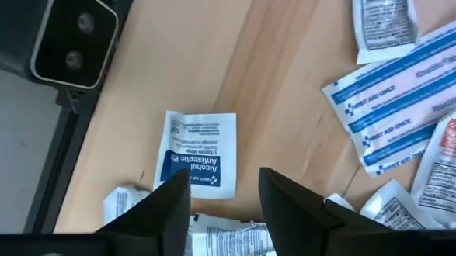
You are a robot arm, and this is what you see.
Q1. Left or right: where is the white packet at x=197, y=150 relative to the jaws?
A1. I'd say left.

